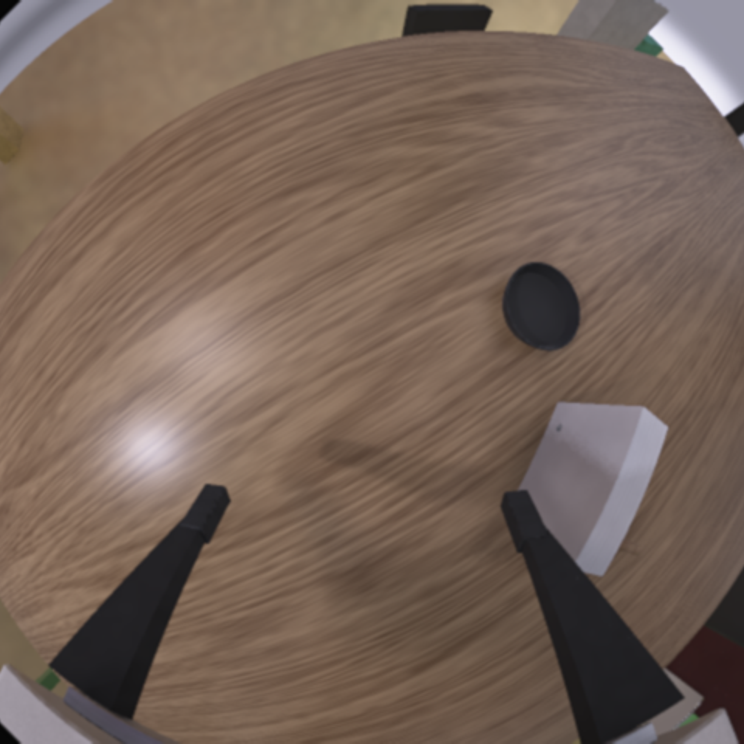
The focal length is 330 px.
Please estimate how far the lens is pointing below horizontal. roughly 86 degrees
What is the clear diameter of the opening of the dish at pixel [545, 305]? roughly 51 millimeters
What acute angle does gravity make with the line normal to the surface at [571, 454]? roughly 90 degrees
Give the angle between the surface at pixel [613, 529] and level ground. roughly 0 degrees
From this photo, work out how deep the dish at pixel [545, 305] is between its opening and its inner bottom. roughly 10 millimeters
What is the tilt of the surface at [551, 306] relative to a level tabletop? roughly 0 degrees
